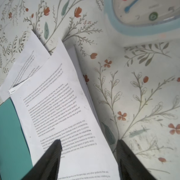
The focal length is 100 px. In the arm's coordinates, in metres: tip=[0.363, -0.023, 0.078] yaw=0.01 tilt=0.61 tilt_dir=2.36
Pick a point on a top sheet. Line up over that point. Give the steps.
Top sheet: at (59, 101)
Where the gripper would land: (108, 119)
Error right in the image ≈ -0.099 m
Error up in the image ≈ 0.020 m
Image right, in the arm's axes = (cos(yaw), sin(yaw)) = (cos(0.01), sin(0.01)) = (1.000, 0.010)
Image up, in the arm's axes = (-sin(yaw), cos(yaw)) = (-0.010, 1.000)
Move = error right · image right + error up · image up = -0.099 · (1.000, 0.010) + 0.020 · (-0.010, 1.000) = (-0.099, 0.019) m
New position = tip + move = (0.363, -0.023) + (-0.099, 0.019) = (0.264, -0.004) m
Distance to move = √((-0.099)² + 0.019²) = 0.101 m
Already lined up (within 0.02 m)? 0.101 ≥ 0.02, so no
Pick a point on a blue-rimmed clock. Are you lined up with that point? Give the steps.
Blue-rimmed clock: at (153, 20)
Where the gripper would land: (108, 119)
Error right in the image ≈ 0.053 m
Error up in the image ≈ 0.111 m
Image right, in the arm's axes = (cos(yaw), sin(yaw)) = (cos(0.01), sin(0.01)) = (1.000, 0.010)
Image up, in the arm's axes = (-sin(yaw), cos(yaw)) = (-0.010, 1.000)
Move = error right · image right + error up · image up = 0.053 · (1.000, 0.010) + 0.111 · (-0.010, 1.000) = (0.052, 0.112) m
New position = tip + move = (0.363, -0.023) + (0.052, 0.112) = (0.415, 0.089) m
Distance to move = √(0.052² + 0.112²) = 0.123 m
Lined up (within 0.02 m)? 0.123 ≥ 0.02, so no
